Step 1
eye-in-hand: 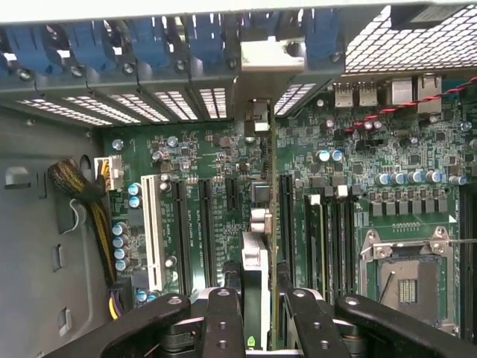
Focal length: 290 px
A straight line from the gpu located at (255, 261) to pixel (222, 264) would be 4 in long.
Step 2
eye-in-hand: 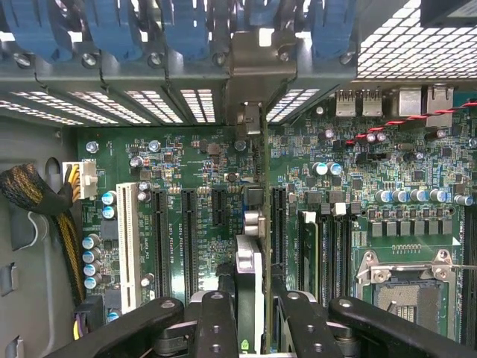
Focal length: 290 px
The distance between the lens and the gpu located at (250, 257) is 5 in.
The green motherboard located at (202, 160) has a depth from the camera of 8 in.
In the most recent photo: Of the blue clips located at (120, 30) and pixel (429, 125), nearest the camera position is the blue clips located at (120, 30).
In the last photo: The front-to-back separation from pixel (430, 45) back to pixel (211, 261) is 3 in.
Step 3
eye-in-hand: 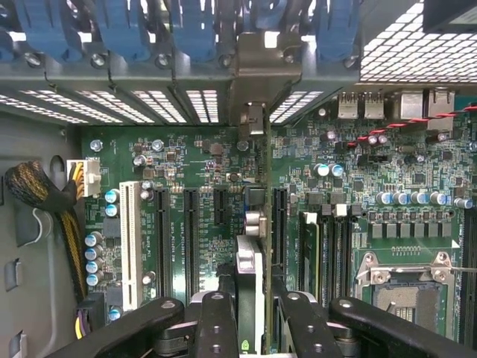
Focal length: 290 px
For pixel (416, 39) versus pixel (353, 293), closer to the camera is pixel (416, 39).
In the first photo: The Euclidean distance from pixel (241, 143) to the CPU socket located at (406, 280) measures 7 in.
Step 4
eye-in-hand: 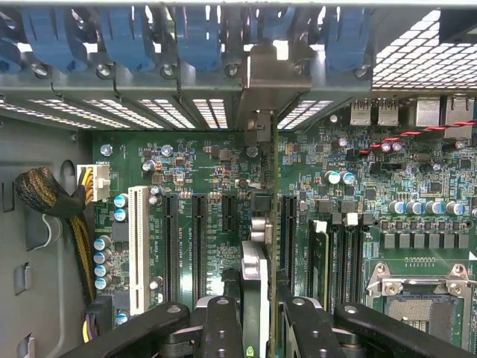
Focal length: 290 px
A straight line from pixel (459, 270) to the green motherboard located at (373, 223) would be 3 in long.
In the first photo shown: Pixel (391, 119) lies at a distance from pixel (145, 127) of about 7 in.
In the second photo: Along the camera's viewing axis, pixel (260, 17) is 3 in out.
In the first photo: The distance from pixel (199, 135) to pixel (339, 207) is 5 in.
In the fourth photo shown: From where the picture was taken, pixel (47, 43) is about 3 in away.
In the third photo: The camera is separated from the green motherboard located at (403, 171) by 8 in.
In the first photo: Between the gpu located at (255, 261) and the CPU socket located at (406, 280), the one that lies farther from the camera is the CPU socket.
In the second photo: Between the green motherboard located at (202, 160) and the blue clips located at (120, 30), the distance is 5 in.
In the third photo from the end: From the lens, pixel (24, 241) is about 6 in away.
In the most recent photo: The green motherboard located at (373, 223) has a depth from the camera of 8 in.
